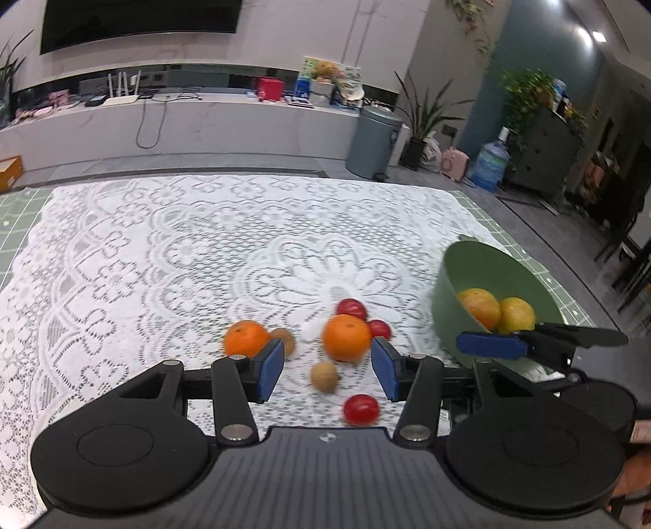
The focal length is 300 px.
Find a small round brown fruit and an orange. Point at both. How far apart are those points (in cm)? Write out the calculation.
Small round brown fruit: at (324, 375), depth: about 25.8 cm
Orange: at (346, 337), depth: about 27.9 cm
Gap in the image plane: about 3.7 cm
Depth gap = 27.9 - 25.8 = 2.1 cm
Straight-line distance = sqrt(gap in the image plane^2 + depth gap^2) = sqrt(3.7^2 + 2.1^2) = 4.3 cm
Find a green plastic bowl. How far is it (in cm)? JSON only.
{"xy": [471, 263], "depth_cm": 39.8}
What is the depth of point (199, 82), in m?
1.464
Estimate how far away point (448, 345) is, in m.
0.314
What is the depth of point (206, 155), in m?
1.523
